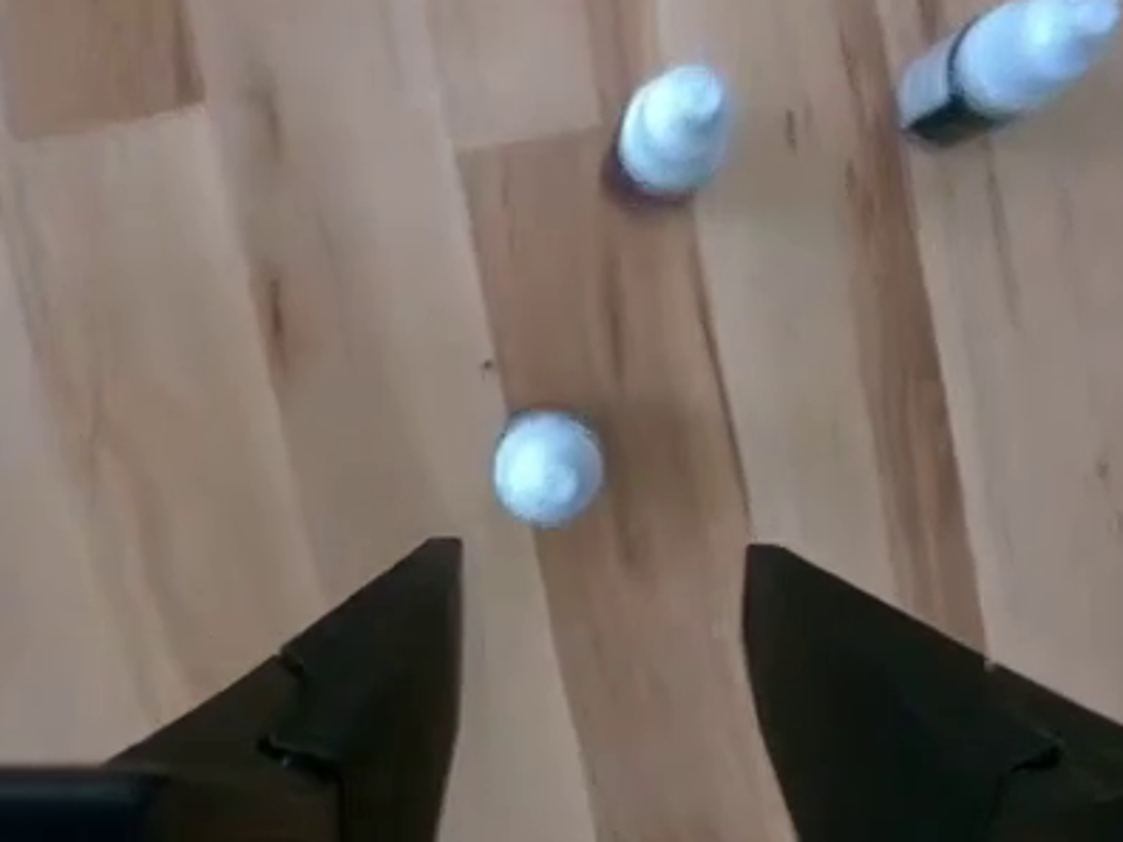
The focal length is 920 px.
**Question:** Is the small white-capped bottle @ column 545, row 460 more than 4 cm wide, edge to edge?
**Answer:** no

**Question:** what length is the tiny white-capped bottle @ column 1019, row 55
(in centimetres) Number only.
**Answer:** 4.4

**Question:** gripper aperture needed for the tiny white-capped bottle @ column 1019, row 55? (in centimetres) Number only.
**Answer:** 1.8

